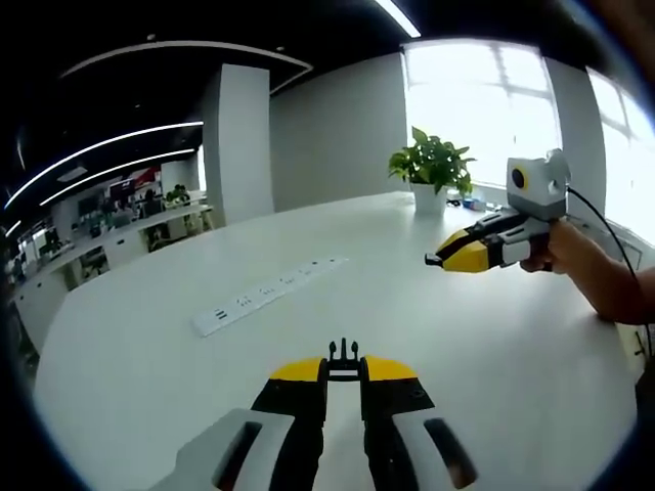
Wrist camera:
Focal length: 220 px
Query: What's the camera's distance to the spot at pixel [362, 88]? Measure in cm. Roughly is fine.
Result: Depth: 201 cm.
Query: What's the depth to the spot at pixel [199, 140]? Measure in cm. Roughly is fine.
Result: It's about 422 cm away.
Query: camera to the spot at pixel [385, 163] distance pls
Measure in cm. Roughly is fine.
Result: I'd say 226 cm.
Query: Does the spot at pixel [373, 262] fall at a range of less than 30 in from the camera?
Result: Yep.
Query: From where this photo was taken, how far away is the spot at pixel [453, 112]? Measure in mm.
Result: Close to 1657 mm.
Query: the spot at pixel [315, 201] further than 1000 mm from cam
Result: Yep.
